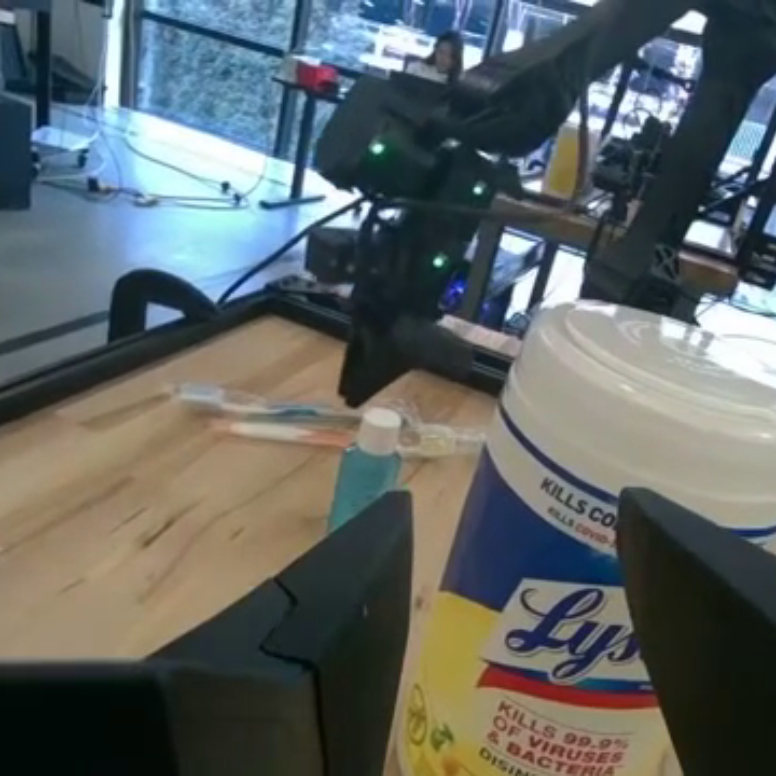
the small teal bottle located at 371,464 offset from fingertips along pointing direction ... 27.1 cm
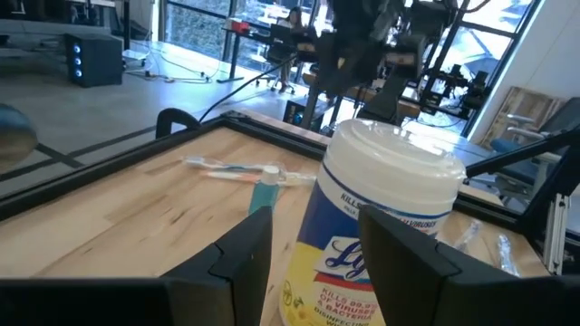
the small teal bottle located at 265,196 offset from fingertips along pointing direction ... 27.5 cm
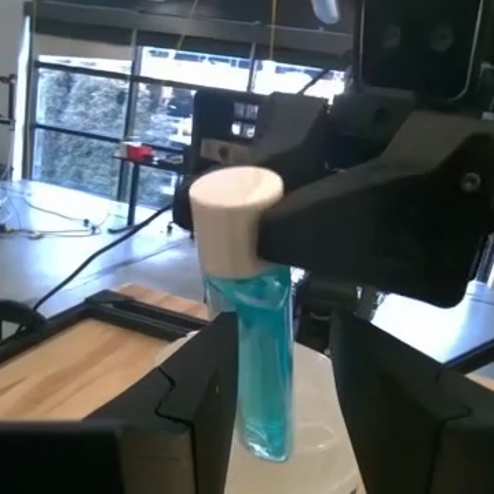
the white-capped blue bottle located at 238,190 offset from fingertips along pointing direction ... 0.8 cm
